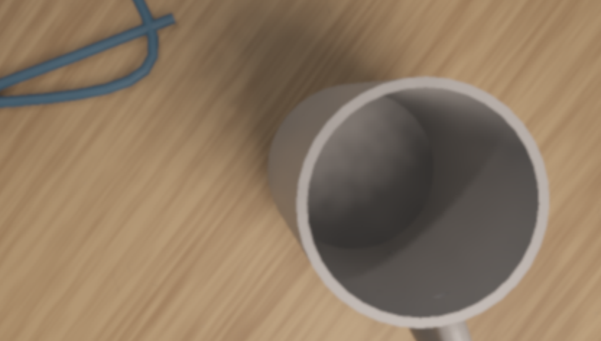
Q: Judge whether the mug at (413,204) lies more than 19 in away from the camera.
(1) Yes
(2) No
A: 2
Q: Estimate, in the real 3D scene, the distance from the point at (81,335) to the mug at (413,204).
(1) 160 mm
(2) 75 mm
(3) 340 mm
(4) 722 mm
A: 1
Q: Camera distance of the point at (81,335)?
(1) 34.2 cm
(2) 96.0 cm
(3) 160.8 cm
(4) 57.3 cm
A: 1
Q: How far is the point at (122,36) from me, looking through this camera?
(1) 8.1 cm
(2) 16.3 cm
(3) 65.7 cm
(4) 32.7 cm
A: 4
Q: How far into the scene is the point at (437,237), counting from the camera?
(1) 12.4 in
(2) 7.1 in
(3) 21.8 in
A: 1
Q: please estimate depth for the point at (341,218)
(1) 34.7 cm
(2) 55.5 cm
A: 1
